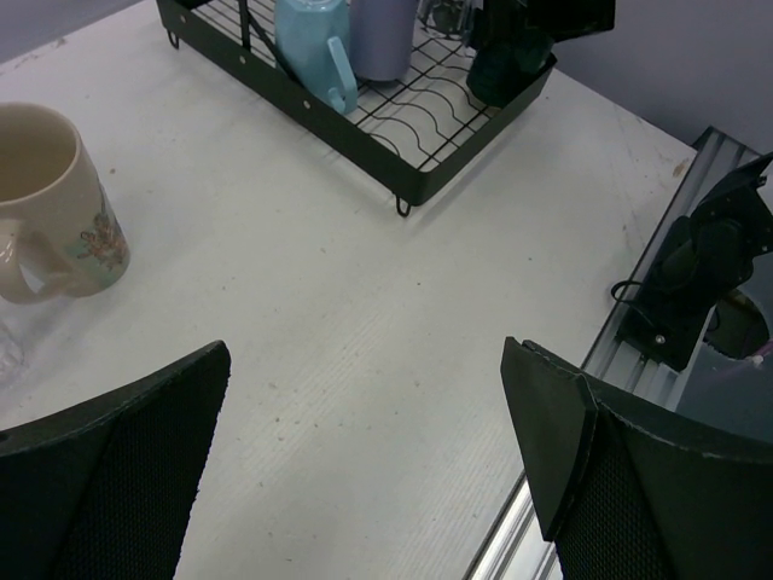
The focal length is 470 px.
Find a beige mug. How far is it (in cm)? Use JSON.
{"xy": [60, 230], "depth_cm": 33.2}
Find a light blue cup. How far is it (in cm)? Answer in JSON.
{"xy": [312, 27], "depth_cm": 44.3}
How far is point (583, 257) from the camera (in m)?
0.517
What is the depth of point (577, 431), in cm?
9.7
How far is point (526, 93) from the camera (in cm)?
55.8
